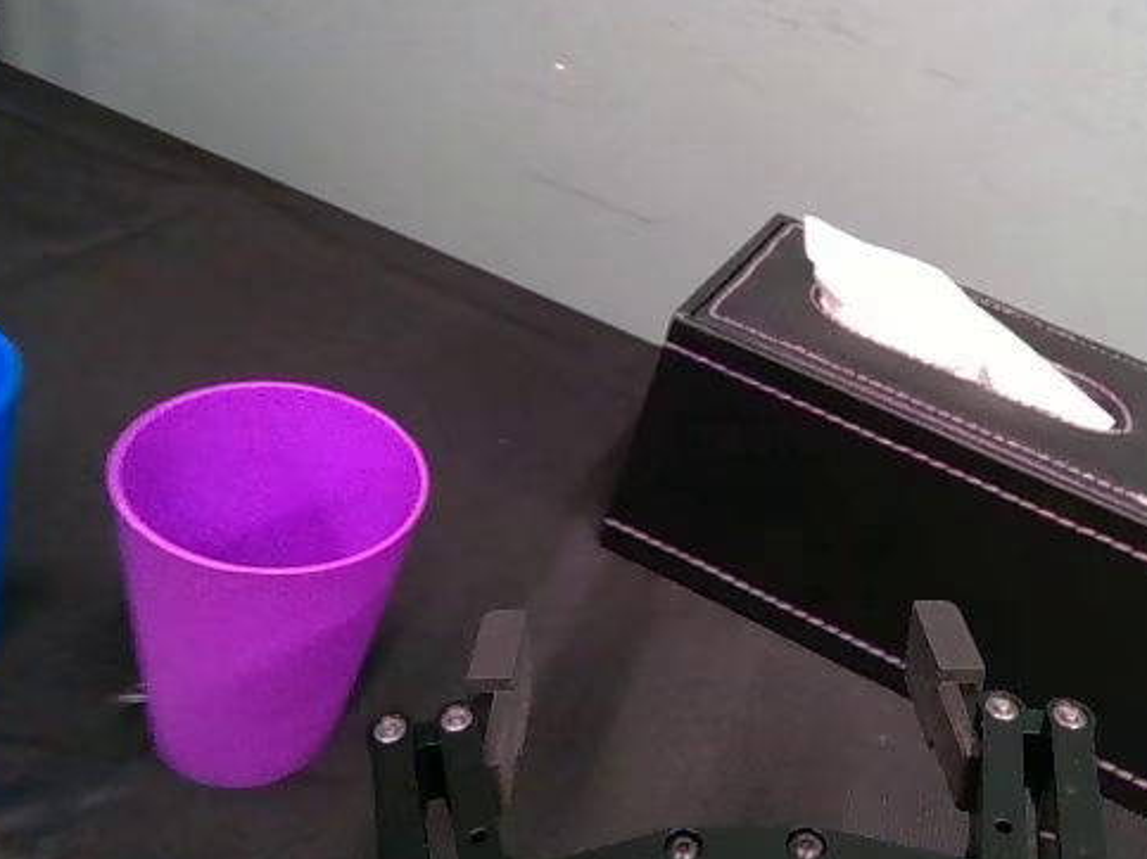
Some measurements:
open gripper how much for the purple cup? 5.7 cm
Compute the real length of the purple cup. 9.3 cm
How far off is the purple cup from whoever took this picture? 23.7 cm
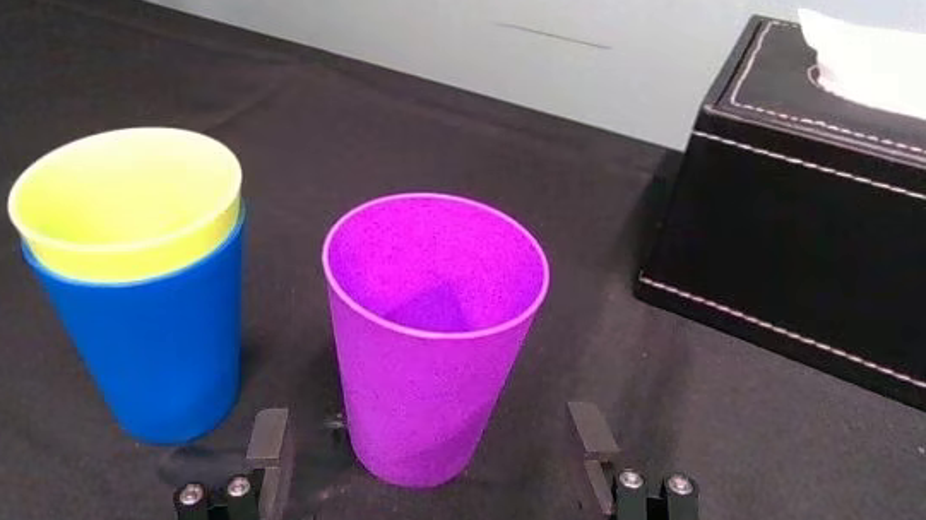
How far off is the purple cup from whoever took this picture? 23.1 cm
